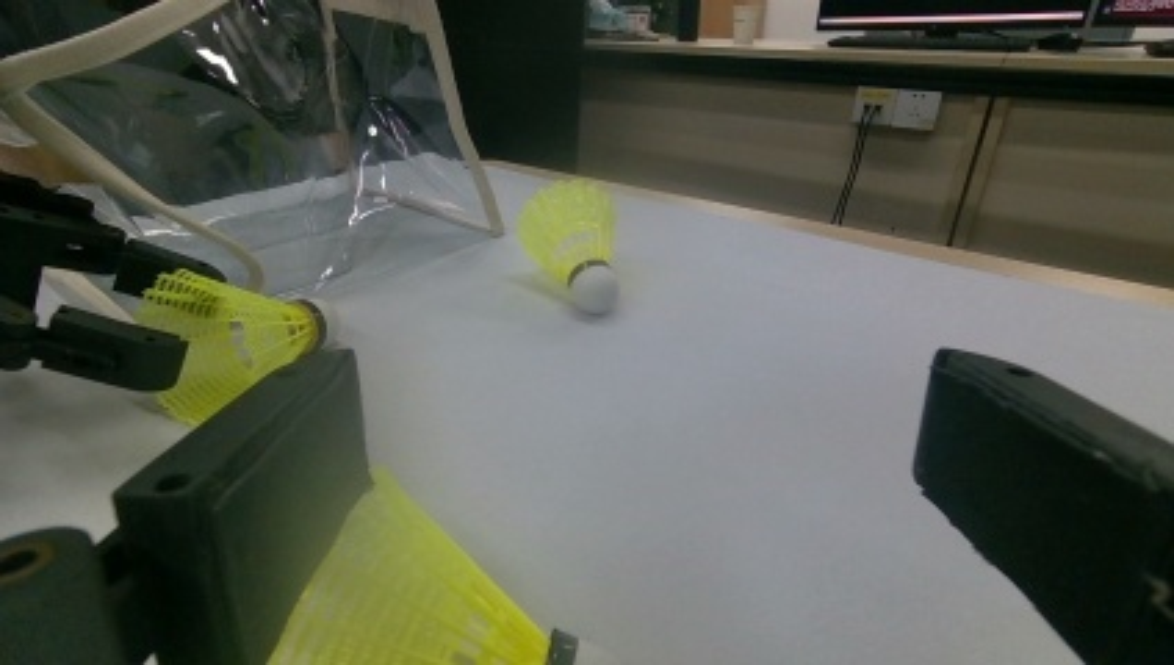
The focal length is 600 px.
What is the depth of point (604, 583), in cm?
17.9
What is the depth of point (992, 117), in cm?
125.5
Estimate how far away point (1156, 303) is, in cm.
38.3
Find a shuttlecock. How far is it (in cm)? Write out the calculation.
Location: (569, 214)
Endpoints: (528, 249), (611, 246)
Apparent size = sqrt((611 - 528)**2 + (249 - 246)**2) = 83 px
Real size ~ 5.1 cm
Distance from the camera = focal length * real size / apparent size = 600 * 5.1 / 83 = 36.9 cm
